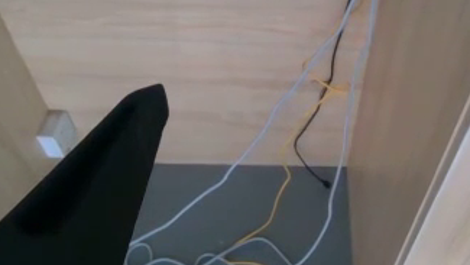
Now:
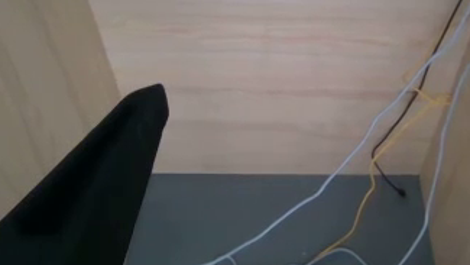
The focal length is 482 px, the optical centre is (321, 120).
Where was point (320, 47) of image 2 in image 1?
[223, 33]
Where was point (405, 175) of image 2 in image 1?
[328, 167]
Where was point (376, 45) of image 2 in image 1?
[280, 32]
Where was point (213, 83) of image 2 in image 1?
[124, 69]
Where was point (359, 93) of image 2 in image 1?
[271, 81]
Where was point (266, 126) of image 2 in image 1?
[185, 114]
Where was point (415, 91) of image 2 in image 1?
[327, 80]
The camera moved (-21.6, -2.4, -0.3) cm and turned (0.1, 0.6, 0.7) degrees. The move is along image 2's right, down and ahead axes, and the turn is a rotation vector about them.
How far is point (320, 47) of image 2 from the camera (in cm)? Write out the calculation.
In image 1: (223, 33)
Lens distortion: small
Corrected for the turn = (223, 33) rotated by (-0.1, -0.6, -0.7) degrees = (217, 35)
Parallax in x = 217 - 320 = -103 px
Pixels from centre = 217 - 321 = -104 px
Depth = (focal length × move right - pixels from centre × move ahead) / parallax = (482 × (-21.6) - (-104) × (-0.3)) / (-103) = (-10411.2 - 31.2) / (-103) = -10442.4 / (-103) = 101.4 cm
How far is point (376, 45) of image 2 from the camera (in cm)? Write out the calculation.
In image 1: (280, 32)
Lens distortion: small
Corrected for the turn = (280, 32) rotated by (-0.1, -0.6, -0.7) degrees = (274, 33)
Parallax in x = 274 - 376 = -102 px
Pixels from centre = 274 - 321 = -47 px
Depth = (focal length × move right - pixels from centre × move ahead) / parallax = (482 × (-21.6) - (-47) × (-0.3)) / (-102) = (-10411.2 - 14.1) / (-102) = -10425.3 / (-102) = 102.2 cm
